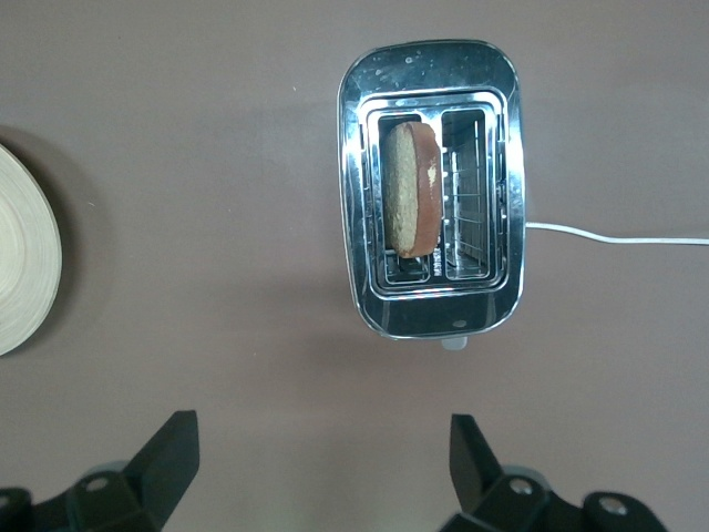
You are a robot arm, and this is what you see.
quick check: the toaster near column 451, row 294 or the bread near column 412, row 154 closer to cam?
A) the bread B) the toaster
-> A
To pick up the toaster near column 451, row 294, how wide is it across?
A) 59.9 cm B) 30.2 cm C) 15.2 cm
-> C
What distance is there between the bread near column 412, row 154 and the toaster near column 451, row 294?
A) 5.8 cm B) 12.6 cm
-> B
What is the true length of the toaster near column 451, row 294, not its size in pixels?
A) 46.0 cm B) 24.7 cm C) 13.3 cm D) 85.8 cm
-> B
